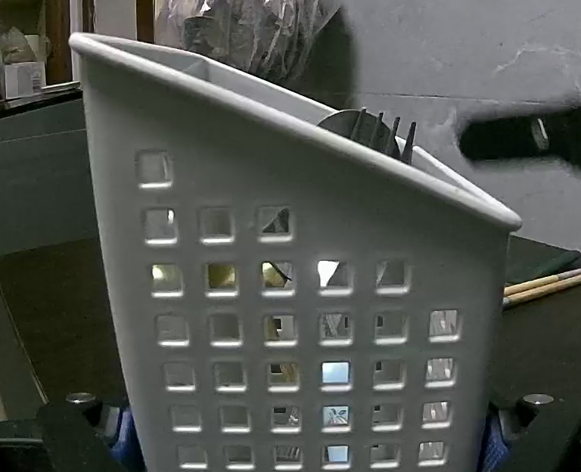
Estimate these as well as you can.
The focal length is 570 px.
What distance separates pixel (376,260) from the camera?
9.7 centimetres

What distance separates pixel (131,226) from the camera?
9.8 centimetres

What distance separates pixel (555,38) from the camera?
49.6 centimetres

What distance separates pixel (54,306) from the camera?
43.1 centimetres

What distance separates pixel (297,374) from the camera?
10.6 centimetres

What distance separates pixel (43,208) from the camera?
116.4 centimetres

